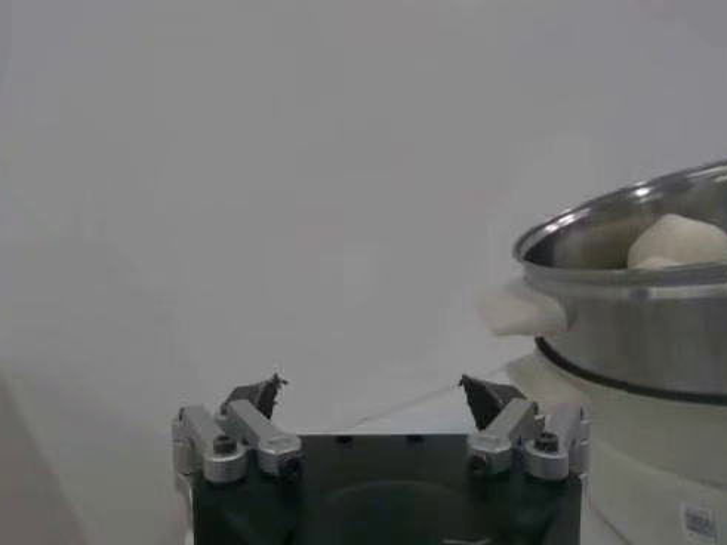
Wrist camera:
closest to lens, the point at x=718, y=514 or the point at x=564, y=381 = the point at x=718, y=514
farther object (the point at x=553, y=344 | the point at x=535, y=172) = the point at x=535, y=172
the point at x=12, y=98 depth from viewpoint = 53.9 centimeters
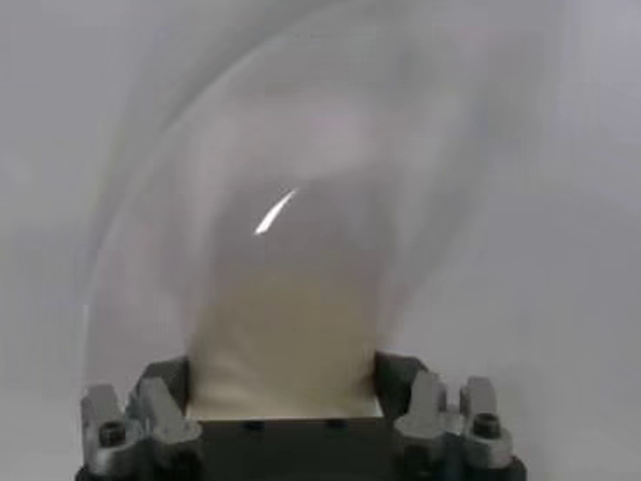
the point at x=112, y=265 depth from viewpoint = 22.5 centimeters
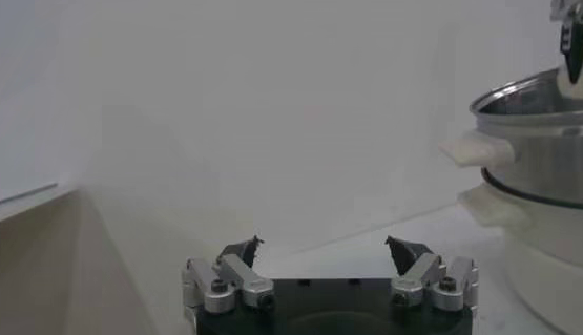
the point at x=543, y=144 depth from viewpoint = 25.4 centimeters
